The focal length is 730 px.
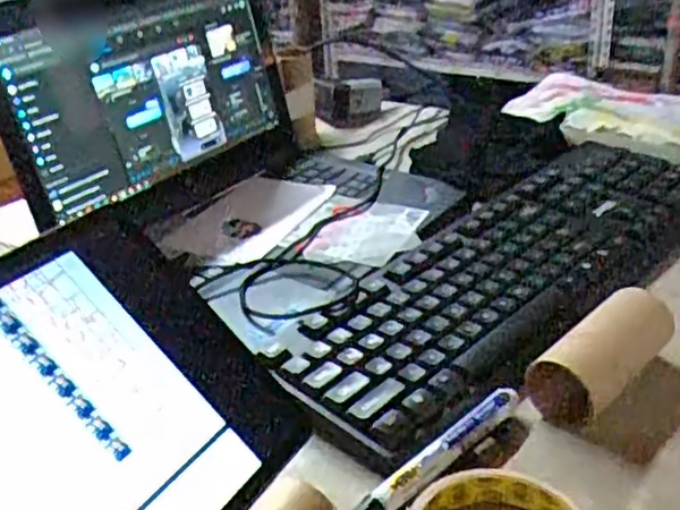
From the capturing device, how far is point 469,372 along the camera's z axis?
1.469ft

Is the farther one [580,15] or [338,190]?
[580,15]

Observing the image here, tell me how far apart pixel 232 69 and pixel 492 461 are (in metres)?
0.453

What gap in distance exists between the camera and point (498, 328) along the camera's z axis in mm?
479

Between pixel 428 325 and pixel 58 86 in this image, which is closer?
pixel 428 325

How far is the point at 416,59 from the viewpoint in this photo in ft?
8.777

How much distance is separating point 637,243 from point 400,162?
0.808ft

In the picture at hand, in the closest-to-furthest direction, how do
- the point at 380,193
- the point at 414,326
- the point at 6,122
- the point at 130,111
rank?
the point at 414,326 < the point at 6,122 < the point at 130,111 < the point at 380,193

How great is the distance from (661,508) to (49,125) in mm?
492

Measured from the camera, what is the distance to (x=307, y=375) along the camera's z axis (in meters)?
0.445

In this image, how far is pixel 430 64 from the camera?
2.687 m

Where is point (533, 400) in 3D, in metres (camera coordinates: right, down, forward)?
(0.114, 0.086, 0.436)

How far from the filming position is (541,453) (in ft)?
1.357

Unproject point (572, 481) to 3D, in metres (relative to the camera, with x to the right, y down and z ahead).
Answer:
(0.124, 0.120, 0.395)

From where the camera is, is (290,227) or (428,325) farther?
(290,227)

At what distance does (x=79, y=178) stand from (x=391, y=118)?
386 millimetres

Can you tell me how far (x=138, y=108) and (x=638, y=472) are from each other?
1.534ft

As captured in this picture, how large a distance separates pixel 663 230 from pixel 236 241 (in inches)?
13.45

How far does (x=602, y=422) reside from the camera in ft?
1.381

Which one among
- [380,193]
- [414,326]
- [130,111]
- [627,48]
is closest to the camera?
[414,326]

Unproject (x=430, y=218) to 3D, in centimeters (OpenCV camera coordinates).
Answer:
(7.8, -3.2, 63.9)

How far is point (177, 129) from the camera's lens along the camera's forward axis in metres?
0.656

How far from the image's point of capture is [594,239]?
56.6cm
